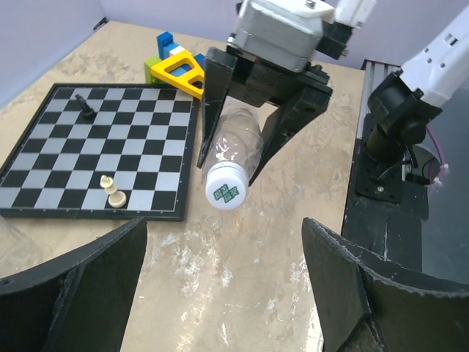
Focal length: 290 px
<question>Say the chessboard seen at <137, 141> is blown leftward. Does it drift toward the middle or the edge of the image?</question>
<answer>The edge.</answer>
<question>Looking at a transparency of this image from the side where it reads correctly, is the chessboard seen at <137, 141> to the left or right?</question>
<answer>Left.</answer>
